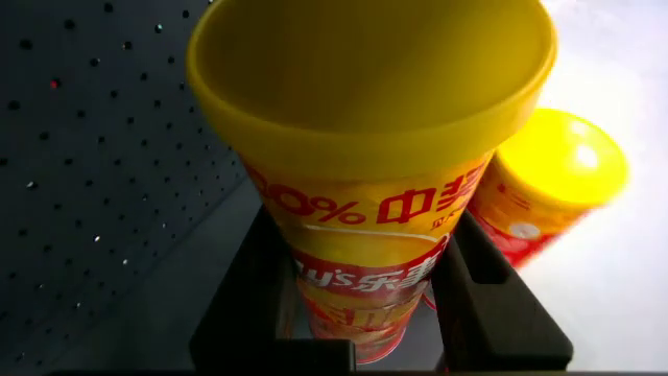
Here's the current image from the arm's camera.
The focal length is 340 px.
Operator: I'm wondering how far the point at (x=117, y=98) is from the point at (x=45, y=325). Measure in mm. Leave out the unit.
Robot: 203
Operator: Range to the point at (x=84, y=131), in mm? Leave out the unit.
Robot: 243
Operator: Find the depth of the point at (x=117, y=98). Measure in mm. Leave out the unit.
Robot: 251
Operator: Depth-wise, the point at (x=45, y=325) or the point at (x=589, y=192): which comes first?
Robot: point at (x=589, y=192)
